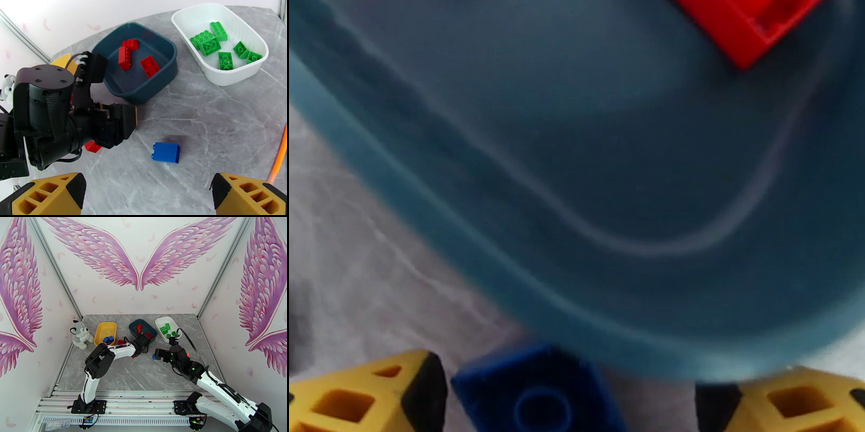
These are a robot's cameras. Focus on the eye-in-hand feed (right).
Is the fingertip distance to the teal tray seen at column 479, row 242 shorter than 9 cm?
Yes.
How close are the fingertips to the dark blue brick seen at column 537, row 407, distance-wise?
1.5 cm.
